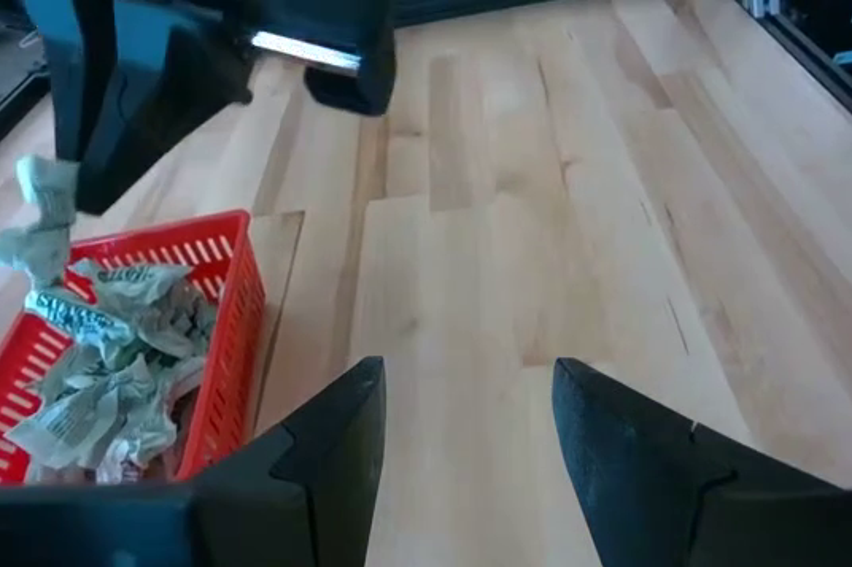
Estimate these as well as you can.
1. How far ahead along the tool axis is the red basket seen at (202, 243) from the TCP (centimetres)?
17.7 cm in the pointing direction.
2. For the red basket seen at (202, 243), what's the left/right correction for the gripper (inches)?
Probably 5.2 in left.
